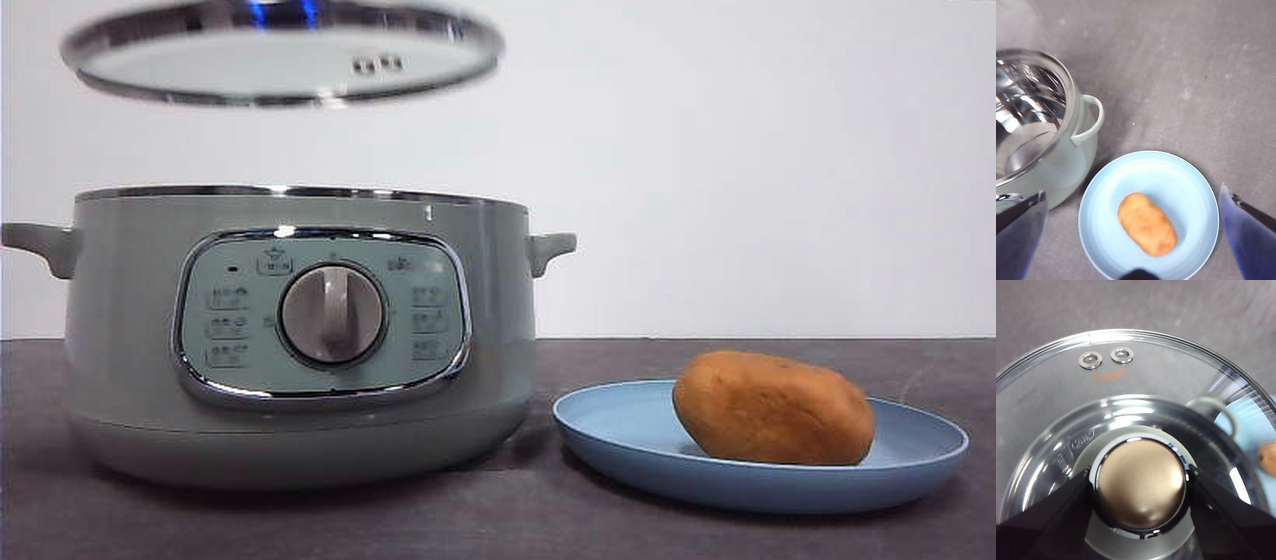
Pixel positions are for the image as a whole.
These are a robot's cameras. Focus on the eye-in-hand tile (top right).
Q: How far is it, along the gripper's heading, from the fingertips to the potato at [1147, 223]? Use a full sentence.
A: The remaining forward travel before the fingers are even with the potato at [1147, 223] is 17.8 cm.
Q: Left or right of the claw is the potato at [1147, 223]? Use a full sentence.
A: Relative to the end effector, the potato at [1147, 223] falls on the right.
